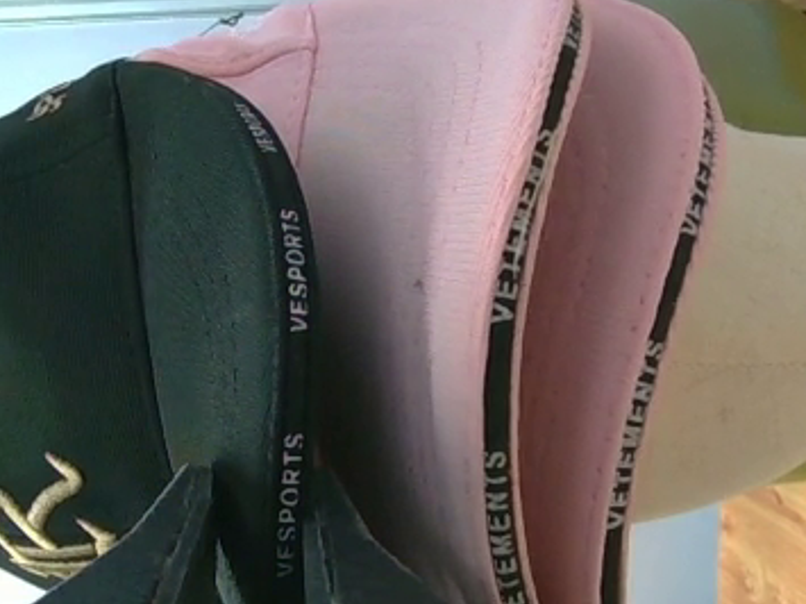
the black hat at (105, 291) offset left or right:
left 3.4cm
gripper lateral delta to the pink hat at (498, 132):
right 3.7cm
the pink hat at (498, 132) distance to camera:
13.7cm
